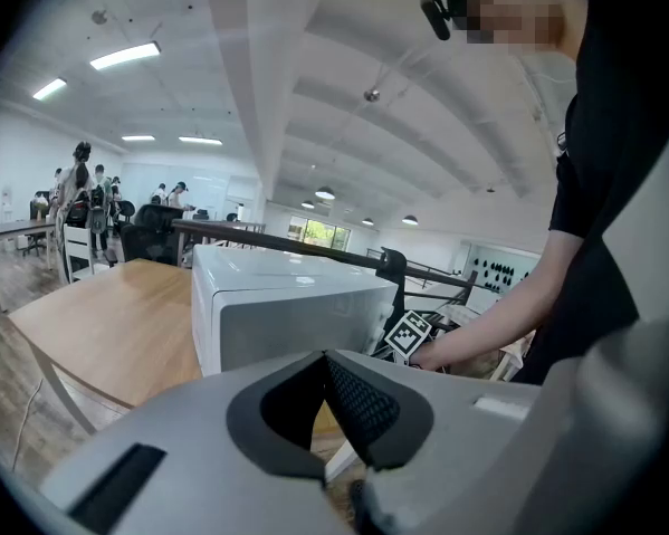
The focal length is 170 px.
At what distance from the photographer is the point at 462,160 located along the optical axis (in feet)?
9.496

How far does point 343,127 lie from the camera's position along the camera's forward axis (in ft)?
9.484

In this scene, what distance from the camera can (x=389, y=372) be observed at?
76 mm

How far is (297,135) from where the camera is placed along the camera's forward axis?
330.2cm

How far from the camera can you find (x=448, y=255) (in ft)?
15.935

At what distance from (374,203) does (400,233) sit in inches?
55.26

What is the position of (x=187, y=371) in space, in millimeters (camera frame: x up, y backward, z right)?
(-232, -261, -320)

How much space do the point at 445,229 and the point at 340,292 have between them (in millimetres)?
5791

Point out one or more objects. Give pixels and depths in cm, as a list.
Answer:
- microwave (294, 307): 20.1 cm

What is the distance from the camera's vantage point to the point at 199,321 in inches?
8.88

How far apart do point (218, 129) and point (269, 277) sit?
512.3 cm

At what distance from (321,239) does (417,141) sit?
3811 millimetres

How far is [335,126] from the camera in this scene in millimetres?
2898

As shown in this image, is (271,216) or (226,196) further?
(271,216)

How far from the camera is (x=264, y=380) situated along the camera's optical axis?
0.065 metres

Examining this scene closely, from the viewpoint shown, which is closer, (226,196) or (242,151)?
(242,151)

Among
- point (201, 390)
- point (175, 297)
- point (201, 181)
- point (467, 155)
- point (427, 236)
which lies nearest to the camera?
point (201, 390)

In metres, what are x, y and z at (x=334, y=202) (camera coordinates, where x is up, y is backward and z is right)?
(2.230, -5.586, 0.012)
